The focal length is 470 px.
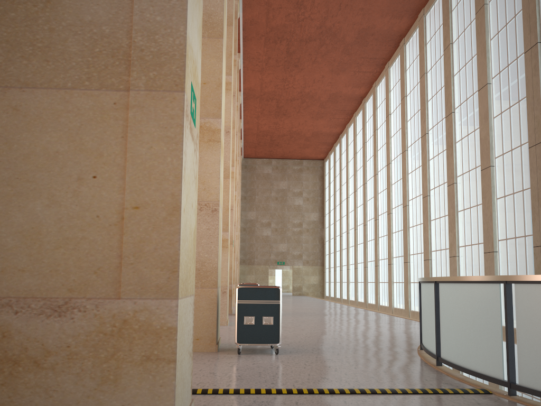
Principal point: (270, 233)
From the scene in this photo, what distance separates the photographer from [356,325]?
17954mm

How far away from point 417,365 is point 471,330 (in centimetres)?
191

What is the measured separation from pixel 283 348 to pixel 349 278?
34.0 m

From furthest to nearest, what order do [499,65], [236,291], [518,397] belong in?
[499,65]
[236,291]
[518,397]

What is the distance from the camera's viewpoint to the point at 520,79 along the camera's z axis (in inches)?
684

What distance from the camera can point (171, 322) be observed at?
4.46m

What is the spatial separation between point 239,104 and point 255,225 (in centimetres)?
2237

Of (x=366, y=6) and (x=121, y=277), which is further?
(x=366, y=6)

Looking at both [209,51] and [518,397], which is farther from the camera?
[209,51]

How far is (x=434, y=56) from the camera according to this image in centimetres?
2547

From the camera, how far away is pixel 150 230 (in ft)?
14.9

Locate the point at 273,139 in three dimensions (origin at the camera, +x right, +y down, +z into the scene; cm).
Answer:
(32, -1042, 5165)

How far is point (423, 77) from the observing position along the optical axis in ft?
86.8

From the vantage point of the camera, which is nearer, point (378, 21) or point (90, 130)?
point (90, 130)

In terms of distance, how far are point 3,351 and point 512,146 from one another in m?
18.3

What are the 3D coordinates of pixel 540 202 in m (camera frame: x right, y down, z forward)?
(9.13, -1.05, 15.82)

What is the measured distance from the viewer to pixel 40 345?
438cm

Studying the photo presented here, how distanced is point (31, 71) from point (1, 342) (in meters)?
2.65

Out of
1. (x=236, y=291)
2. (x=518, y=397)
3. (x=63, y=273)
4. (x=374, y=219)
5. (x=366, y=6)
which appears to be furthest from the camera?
(x=374, y=219)

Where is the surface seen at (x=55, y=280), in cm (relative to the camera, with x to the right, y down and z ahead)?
(-206, 45, 447)

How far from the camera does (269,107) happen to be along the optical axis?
42170 millimetres

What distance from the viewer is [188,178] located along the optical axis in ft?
16.8

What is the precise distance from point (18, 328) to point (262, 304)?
6.64 meters
